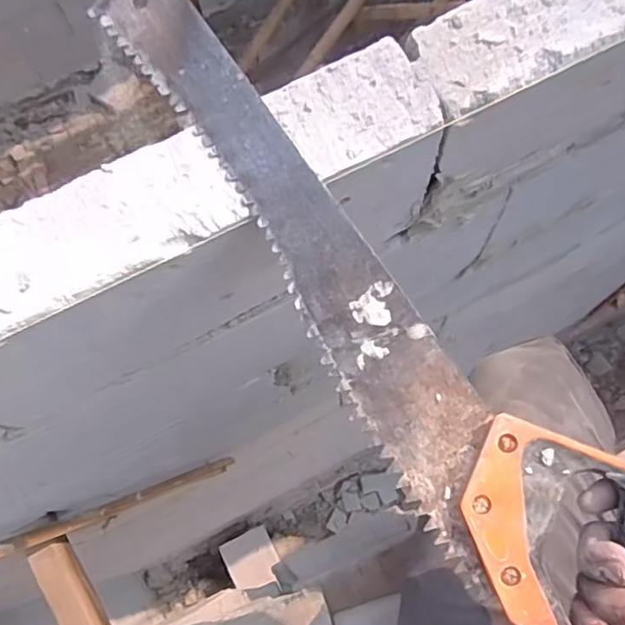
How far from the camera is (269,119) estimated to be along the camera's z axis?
438 mm

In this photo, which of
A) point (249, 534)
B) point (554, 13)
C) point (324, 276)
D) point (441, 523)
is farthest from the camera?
point (249, 534)

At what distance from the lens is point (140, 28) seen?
1.530 feet

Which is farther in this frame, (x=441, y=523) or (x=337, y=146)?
(x=337, y=146)

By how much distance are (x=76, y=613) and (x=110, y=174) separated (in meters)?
0.663

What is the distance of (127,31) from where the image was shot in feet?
1.535

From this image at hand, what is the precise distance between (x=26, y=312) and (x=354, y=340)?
0.684ft

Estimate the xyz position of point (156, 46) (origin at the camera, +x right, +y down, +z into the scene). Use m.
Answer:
(-0.104, -0.178, 0.463)

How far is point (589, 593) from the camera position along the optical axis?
327 millimetres

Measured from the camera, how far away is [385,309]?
1.290ft

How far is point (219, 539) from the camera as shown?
2613 millimetres

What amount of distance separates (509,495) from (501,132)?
304mm

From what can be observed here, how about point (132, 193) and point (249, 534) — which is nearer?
point (132, 193)

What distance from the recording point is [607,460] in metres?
0.337

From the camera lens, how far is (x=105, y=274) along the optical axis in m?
0.417

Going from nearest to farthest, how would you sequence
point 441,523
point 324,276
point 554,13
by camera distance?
point 441,523
point 324,276
point 554,13

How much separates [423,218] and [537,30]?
178mm

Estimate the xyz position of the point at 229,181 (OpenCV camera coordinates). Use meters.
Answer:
(-0.053, -0.083, 0.432)

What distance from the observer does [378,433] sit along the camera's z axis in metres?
0.375

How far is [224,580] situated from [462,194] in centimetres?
246.7

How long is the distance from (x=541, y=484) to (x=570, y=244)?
737 millimetres

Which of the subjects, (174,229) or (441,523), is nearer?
(441,523)

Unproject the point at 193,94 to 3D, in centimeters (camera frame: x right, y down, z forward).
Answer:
(-7.8, -14.3, 45.0)
